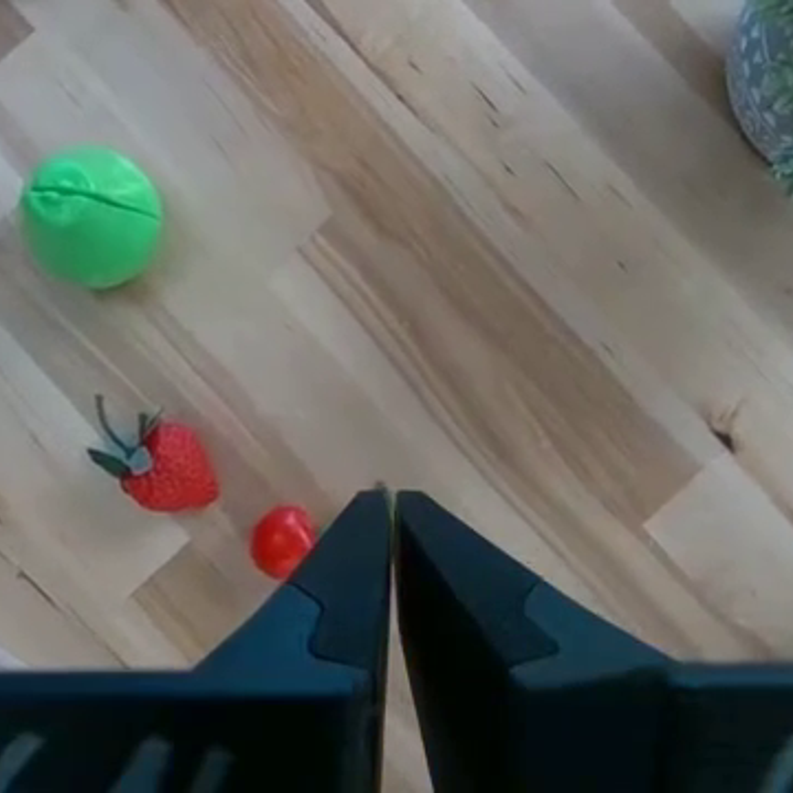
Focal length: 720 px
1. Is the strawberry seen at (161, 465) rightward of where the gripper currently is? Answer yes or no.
no
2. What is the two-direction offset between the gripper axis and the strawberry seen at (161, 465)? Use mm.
left: 70 and down: 56
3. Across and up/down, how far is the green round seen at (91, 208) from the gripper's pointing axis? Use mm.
left: 86 and up: 33
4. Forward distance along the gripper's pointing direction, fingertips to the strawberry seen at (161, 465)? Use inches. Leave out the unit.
5.3
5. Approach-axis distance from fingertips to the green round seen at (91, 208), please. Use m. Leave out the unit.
0.139
